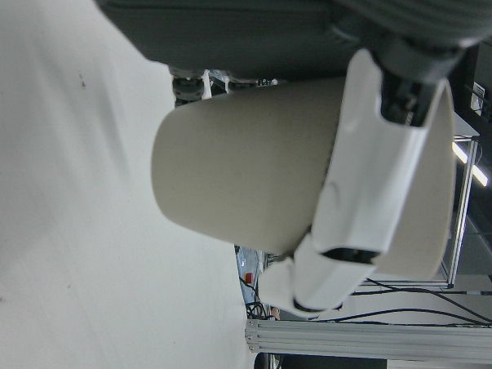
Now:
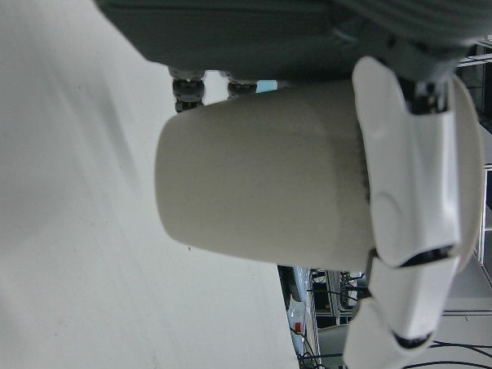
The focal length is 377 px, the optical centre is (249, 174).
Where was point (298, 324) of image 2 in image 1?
[249, 275]
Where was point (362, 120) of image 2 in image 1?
moved
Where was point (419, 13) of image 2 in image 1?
on the gripper
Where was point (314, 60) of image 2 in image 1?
on the gripper
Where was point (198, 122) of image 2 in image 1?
moved
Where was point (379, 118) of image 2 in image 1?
moved
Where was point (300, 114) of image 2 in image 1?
moved
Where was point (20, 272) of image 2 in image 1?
out of view
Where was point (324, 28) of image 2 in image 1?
on the gripper
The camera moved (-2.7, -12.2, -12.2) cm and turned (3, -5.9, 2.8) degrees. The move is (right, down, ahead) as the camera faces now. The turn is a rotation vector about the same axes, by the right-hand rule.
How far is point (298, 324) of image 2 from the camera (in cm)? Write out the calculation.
Same point in image 1: (249, 275)
Lens distortion: small
With the camera's turn undone = (249, 275) rotated by (-3, 5.9, -2.8) degrees = (294, 296)
Parallax in y = 296 - 324 = -28 px
Pixels from centre = 296 - 174 = 122 px
Depth = (focal length * move down - pixels from centre * move ahead) / parallax = (377 * (-12.2) - 122 * (-12.2)) / (-28) = (-4599.4 - (-1488.4)) / (-28) = -3111 / (-28) = 111.1 cm
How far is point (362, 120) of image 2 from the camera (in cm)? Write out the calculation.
Same point in image 1: it moved, so can't triangulate
Depth by eye ≈ 8.2 cm
